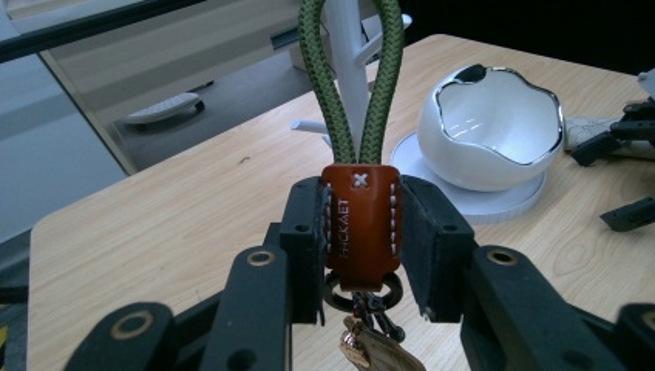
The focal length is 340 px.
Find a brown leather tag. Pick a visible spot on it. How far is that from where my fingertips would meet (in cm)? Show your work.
Where the fingertips would meet: at (356, 207), depth: about 11.4 cm
Brown leather tag: at (362, 228), depth: about 9.5 cm
Ahead = object depth - fingertip depth = 9.5 - 11.4 = -1.9 cm
Right of the fingertips: about 0.0 cm
Down from the fingertips: about 0.4 cm
Straight-line distance = sqrt(ahead^2 + right^2 + down^2) = sqrt((-1.9)^2 + 0.0^2 + 0.4^2) = 1.9 cm
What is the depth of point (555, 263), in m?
0.291
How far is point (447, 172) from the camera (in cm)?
32.6
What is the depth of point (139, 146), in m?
1.927
